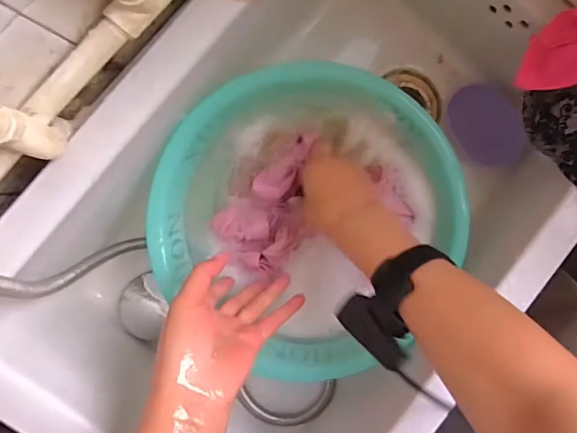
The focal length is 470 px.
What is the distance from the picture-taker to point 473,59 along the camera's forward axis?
0.532 metres

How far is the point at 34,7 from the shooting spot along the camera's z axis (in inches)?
13.38

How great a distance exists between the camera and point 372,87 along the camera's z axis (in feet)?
1.552

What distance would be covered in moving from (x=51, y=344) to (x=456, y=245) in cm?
39.6

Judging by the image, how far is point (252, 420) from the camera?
575 millimetres

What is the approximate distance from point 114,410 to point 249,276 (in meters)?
0.176

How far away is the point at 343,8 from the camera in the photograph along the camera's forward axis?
0.575 meters

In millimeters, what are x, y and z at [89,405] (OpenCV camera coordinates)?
(-159, 157, 449)

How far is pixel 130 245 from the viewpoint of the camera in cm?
57.6

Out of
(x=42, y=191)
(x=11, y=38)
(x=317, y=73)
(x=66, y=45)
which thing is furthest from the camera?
(x=317, y=73)

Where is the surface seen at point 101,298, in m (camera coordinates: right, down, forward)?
(-0.202, 0.090, 0.593)

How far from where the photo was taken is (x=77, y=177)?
1.410ft

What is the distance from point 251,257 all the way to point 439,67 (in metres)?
0.332

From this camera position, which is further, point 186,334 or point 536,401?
point 186,334

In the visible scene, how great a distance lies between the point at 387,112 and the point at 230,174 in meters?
0.197

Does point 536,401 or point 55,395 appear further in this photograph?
point 55,395

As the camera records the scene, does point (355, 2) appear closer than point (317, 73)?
No

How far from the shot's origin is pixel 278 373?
19.93 inches

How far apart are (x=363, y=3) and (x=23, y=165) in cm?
39.9

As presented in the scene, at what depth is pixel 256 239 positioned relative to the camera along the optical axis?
1.830ft

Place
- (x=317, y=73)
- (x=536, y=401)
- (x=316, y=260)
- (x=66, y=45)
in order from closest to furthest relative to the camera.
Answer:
(x=536, y=401), (x=66, y=45), (x=317, y=73), (x=316, y=260)

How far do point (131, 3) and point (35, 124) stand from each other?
112mm

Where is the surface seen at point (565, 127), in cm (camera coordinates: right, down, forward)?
(25.2, -8.1, 38.4)
